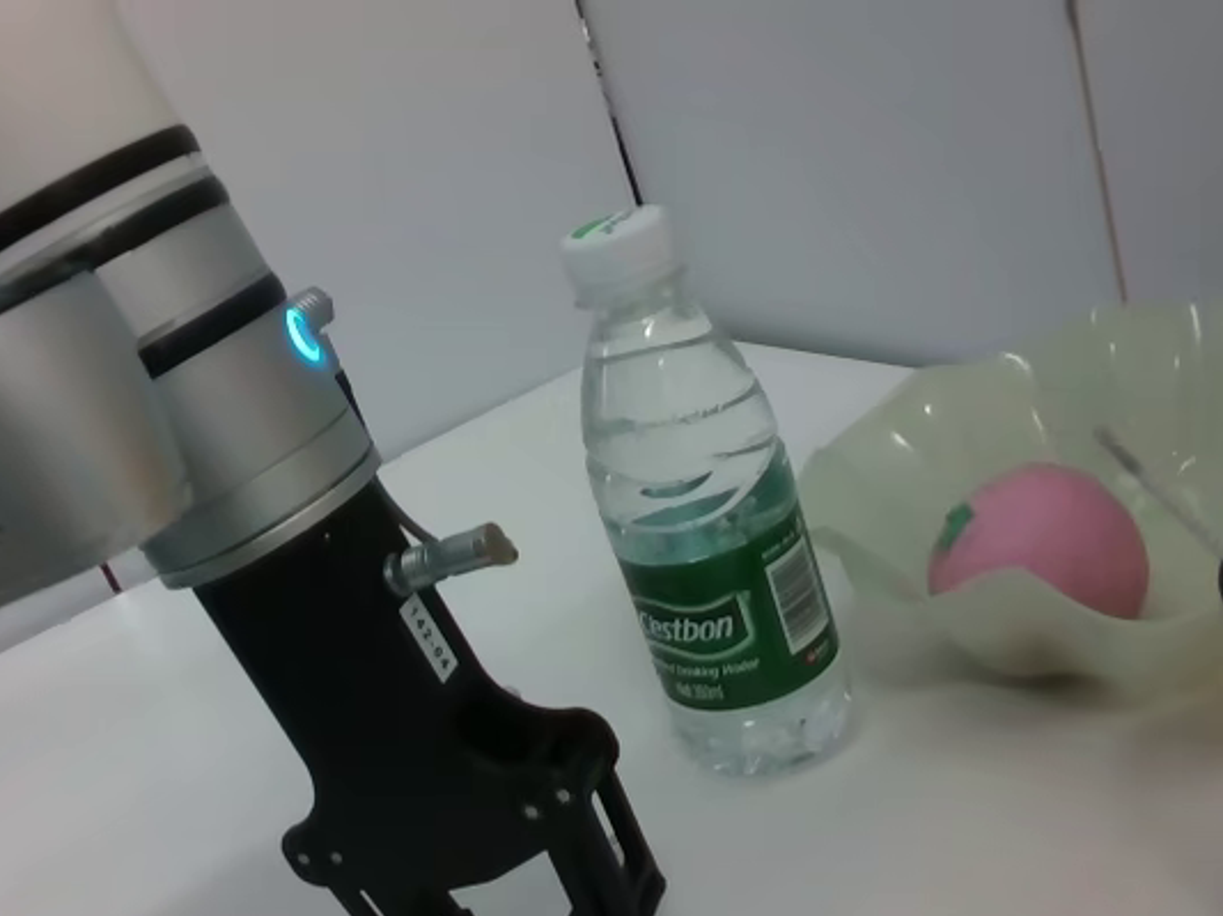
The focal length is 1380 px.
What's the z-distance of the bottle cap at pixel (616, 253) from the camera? I'd estimate 0.384 m.
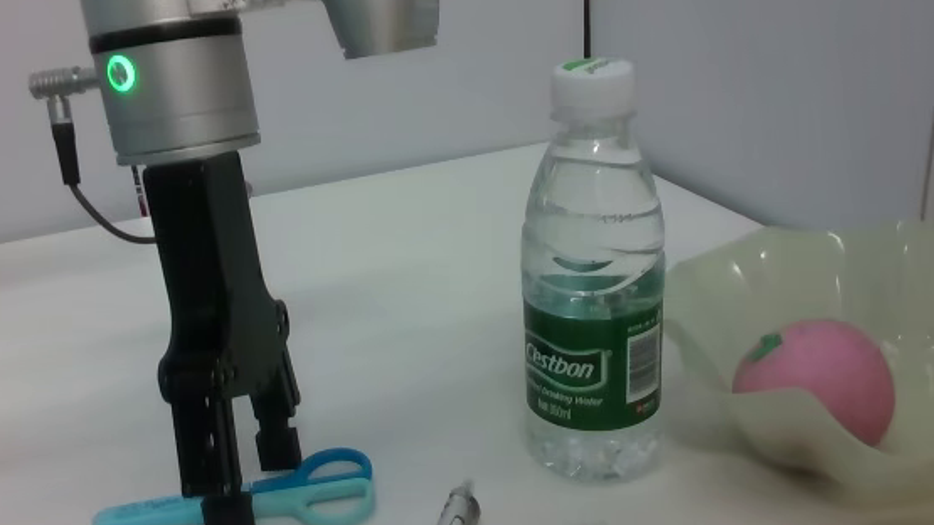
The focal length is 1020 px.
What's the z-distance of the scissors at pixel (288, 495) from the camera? I'd estimate 0.445 m.
